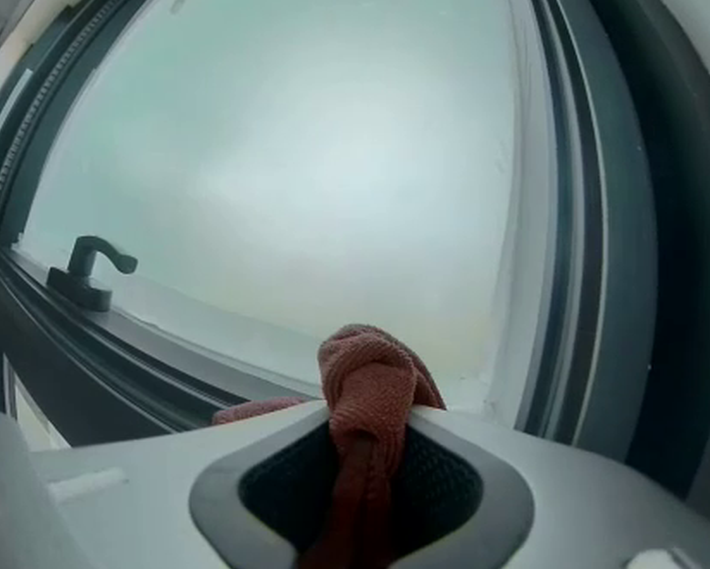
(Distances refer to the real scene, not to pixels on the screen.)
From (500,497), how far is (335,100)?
0.883 ft

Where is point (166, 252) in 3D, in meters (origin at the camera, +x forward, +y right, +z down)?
(0.209, -0.172, -0.028)

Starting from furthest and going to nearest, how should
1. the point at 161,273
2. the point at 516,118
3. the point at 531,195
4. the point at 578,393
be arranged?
the point at 161,273, the point at 516,118, the point at 531,195, the point at 578,393

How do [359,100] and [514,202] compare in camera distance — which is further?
[359,100]

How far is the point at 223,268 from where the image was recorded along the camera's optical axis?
198 mm

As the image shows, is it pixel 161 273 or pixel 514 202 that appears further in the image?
pixel 161 273

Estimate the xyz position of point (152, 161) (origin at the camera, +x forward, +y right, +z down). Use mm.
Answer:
(230, -223, -133)

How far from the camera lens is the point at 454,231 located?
17.4 centimetres

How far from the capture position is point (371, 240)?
0.599 ft

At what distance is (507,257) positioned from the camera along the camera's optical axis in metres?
0.162

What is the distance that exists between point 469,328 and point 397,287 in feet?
0.186

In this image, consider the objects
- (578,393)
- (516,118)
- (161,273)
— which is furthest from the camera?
(161,273)

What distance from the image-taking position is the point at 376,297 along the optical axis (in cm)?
17.7

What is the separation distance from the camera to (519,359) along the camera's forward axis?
5.00 inches

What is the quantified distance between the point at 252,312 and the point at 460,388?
0.517ft

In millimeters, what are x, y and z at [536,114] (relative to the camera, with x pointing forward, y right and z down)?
(143, 131, -124)

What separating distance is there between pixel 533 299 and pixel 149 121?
0.429 meters

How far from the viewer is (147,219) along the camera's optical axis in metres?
0.219

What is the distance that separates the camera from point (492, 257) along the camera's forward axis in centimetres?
16.7

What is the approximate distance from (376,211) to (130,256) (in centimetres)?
18.9

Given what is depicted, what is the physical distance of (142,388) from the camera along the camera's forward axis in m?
0.119

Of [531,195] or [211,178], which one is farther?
[211,178]

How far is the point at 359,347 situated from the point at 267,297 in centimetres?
11.6
